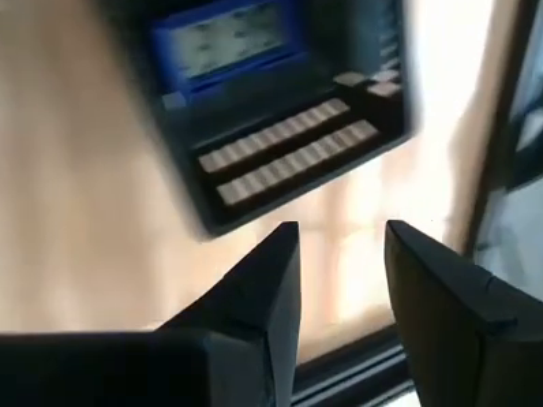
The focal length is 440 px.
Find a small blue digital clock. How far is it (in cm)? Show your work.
Position in the image: (232, 37)
Edges: (215, 2), (241, 71)
Size in the image = √((241 − 215)² + (71 − 2)²) = 74 px
True size ≈ 3.2 cm
Distance = focal length × true size / size in the image = 440 × 3.2 / 74 = 19.0 cm
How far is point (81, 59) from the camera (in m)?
0.178
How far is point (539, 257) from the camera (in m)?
2.309
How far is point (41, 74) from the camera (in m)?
0.173
